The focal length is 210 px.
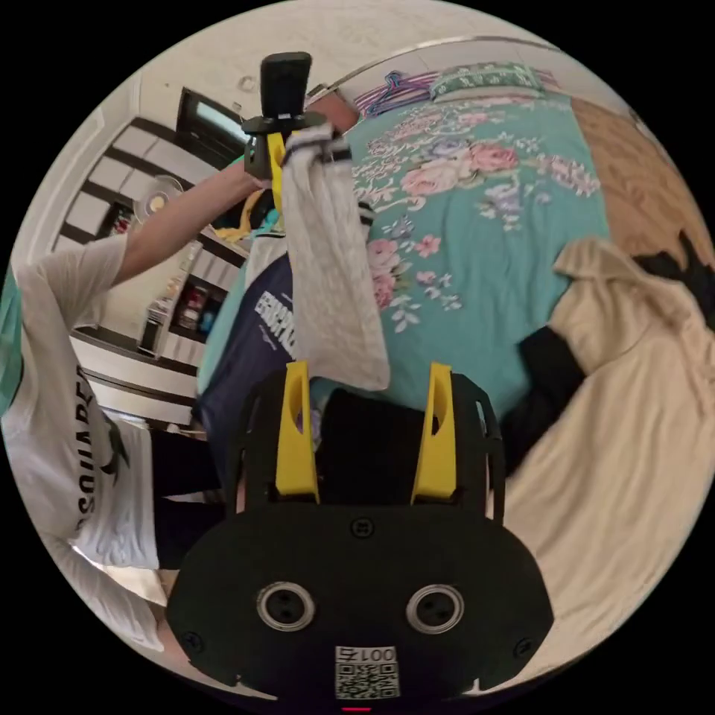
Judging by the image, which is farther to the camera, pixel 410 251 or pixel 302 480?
pixel 410 251

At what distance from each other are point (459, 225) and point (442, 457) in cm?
31.1

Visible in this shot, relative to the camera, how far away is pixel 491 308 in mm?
198

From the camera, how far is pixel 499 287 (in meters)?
0.196

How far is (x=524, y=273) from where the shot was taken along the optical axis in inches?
7.03

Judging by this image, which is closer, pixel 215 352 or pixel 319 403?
pixel 319 403

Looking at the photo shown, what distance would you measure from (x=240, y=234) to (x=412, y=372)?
2.418ft

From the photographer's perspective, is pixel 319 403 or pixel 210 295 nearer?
pixel 319 403

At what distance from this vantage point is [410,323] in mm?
253

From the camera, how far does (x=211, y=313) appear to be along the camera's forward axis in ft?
8.250

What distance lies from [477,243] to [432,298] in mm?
100

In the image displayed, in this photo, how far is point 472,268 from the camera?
0.717 feet

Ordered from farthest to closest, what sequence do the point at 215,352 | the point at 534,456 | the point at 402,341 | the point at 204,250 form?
the point at 204,250
the point at 215,352
the point at 402,341
the point at 534,456

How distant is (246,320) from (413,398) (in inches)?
21.50

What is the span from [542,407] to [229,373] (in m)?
0.689

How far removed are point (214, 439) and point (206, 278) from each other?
8.820 ft

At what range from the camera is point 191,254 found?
192.0cm

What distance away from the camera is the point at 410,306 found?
0.258 meters

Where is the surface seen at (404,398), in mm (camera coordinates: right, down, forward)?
(51, 38, 234)

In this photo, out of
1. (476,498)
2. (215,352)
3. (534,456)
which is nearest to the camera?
(476,498)

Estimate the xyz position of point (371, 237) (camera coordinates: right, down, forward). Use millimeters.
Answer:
(21, -231, 338)

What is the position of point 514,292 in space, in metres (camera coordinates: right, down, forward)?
(0.170, -0.080, 0.184)

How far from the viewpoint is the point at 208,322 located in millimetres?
2506
